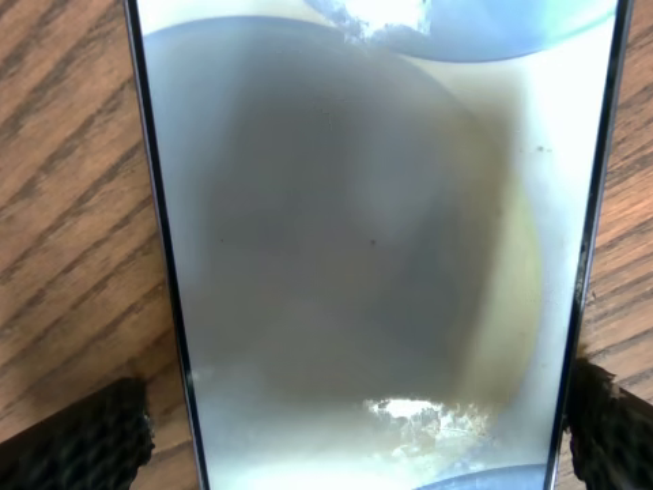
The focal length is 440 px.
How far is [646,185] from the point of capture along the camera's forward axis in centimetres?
7.9

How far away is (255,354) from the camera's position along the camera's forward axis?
3.65 inches

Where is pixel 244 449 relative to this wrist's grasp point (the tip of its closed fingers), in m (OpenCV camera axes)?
(-0.022, 0.012, 0.005)

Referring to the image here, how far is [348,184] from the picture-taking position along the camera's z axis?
0.081m

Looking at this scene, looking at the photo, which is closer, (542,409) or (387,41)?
(387,41)

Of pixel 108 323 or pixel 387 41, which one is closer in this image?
pixel 387 41

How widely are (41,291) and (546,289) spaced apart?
0.334 feet

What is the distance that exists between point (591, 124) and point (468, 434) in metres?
0.068

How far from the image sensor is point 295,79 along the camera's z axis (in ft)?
0.248

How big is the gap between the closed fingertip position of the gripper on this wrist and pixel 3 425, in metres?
0.078

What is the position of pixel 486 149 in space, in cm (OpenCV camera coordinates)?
(2.8, -1.7, 7.7)

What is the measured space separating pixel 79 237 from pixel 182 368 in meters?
0.034

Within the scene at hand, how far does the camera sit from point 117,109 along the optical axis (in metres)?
0.080

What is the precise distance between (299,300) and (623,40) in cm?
7.4

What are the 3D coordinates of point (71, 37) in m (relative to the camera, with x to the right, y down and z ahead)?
(-0.043, -0.035, 0.077)

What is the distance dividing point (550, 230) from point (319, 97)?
0.050m

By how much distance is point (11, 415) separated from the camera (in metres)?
0.102

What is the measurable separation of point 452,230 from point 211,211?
45mm

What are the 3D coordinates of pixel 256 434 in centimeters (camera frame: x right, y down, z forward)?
(-1.6, 4.2, 9.9)

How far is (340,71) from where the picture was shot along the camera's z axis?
75mm

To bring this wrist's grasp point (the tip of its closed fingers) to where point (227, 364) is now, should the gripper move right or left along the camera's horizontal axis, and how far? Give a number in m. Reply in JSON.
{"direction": "left", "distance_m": 0.024}

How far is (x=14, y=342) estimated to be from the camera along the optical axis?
3.79 inches

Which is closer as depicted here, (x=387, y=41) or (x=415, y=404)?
(x=387, y=41)

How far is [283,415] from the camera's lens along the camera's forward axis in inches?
3.82

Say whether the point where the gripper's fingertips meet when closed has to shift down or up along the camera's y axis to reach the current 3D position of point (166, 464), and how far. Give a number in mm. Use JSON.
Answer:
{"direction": "down", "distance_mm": 18}
